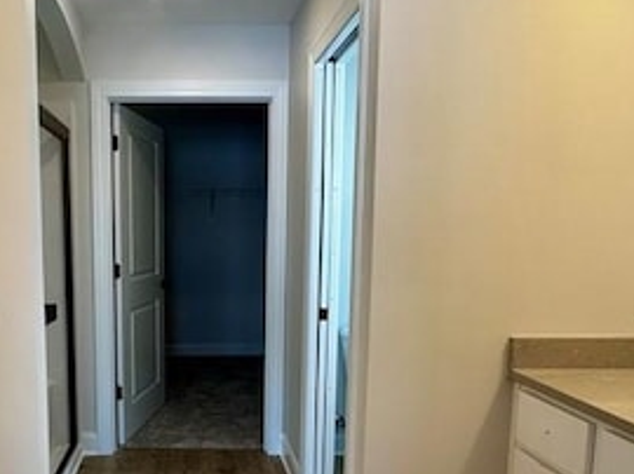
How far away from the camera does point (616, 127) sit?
6.87 ft

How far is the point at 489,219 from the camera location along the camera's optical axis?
6.61 feet

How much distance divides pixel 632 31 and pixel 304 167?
4.55 ft

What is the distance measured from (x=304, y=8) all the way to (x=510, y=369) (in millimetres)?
1960

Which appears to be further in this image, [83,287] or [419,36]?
[83,287]

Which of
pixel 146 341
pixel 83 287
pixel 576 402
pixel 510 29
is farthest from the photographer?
pixel 146 341

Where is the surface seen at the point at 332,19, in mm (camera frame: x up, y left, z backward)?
(804, -20, -2507)

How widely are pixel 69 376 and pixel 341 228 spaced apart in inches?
69.1

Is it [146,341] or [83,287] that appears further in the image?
[146,341]

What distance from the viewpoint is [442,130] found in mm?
1980

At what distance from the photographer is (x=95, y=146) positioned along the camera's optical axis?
3227 mm

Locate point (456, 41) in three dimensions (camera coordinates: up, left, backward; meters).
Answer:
(0.55, -0.37, -1.99)

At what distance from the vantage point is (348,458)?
6.82 feet

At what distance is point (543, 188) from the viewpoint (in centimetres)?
205

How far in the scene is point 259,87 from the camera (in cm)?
340

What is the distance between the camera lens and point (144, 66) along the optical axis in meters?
3.27

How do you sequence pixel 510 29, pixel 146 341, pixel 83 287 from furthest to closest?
pixel 146 341 → pixel 83 287 → pixel 510 29

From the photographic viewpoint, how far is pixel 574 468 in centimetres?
170

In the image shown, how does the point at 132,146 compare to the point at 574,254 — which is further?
the point at 132,146

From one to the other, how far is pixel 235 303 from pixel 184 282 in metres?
0.59

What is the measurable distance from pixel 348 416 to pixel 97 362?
1.79 m

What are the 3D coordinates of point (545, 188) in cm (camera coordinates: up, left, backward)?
(12, -66, -205)

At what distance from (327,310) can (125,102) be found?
5.22ft
